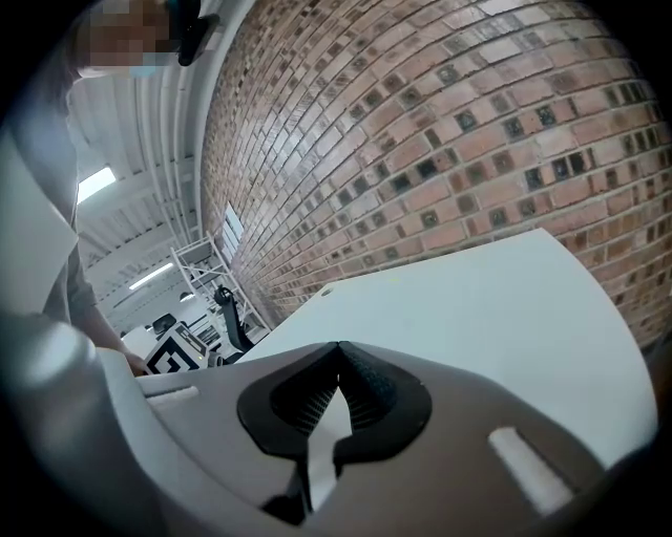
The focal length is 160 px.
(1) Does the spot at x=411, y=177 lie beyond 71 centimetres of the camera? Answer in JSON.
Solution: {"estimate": false}
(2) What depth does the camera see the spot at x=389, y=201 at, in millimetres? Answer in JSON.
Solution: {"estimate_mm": 434}
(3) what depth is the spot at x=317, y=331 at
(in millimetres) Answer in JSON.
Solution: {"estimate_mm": 410}
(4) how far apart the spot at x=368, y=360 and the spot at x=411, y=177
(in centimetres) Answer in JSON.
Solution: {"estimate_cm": 44.1}
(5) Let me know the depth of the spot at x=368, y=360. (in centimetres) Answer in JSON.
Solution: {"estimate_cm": 8.0}
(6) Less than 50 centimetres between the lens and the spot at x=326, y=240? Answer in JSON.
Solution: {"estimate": false}
